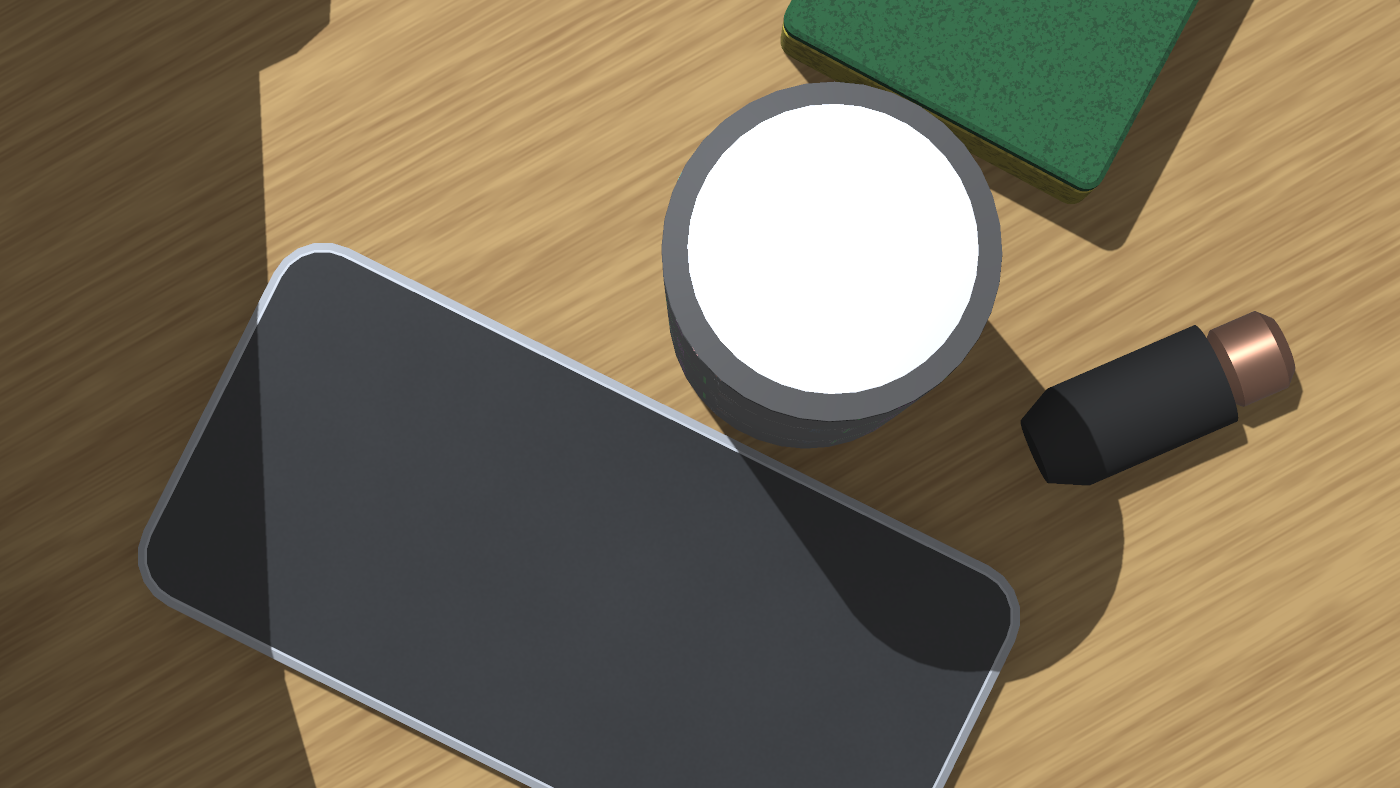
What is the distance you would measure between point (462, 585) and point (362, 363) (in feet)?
0.153

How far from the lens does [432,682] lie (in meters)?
0.643

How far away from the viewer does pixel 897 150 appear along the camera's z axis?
0.521m

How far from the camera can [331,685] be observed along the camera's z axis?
2.113 feet

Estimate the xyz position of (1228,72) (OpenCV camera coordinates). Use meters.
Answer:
(0.103, -0.063, 0.657)

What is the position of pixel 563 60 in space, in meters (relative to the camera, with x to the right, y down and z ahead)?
(-0.027, -0.065, 0.657)

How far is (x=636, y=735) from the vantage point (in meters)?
0.642

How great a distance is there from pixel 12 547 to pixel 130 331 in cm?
4.8

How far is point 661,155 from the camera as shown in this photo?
25.83 inches

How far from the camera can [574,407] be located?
0.645m

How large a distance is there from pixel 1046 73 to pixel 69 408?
0.199 metres

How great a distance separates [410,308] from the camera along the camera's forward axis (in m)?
0.646

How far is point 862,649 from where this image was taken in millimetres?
643

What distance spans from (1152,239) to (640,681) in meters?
0.131
